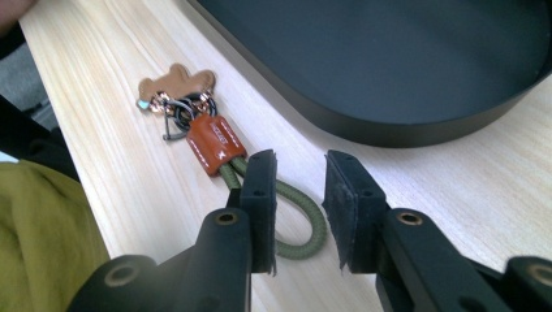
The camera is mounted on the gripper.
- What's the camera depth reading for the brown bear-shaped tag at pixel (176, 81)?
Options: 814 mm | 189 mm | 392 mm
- 189 mm
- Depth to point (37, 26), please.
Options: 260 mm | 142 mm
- 260 mm
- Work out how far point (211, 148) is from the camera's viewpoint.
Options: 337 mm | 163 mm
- 163 mm
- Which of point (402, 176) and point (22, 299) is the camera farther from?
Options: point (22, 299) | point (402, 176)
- point (22, 299)
